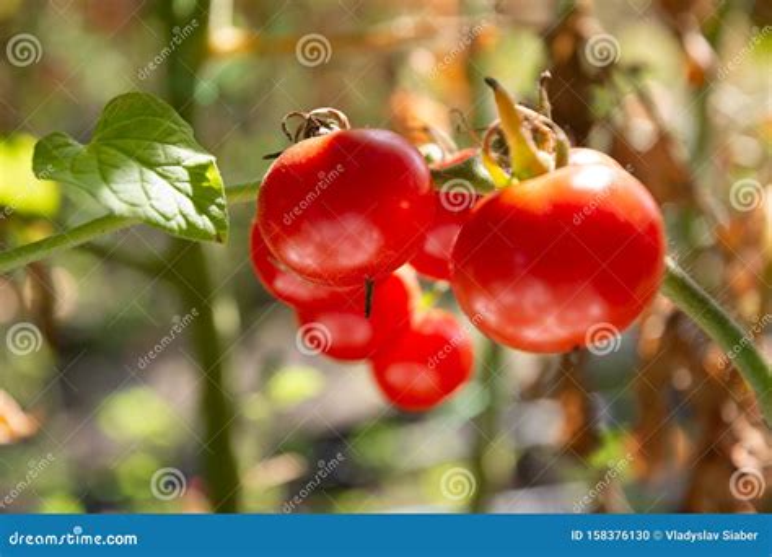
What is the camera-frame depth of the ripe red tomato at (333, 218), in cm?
35.7
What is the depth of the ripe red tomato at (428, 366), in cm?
45.9
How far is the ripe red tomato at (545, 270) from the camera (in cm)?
34.4
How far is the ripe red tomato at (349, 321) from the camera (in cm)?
43.6
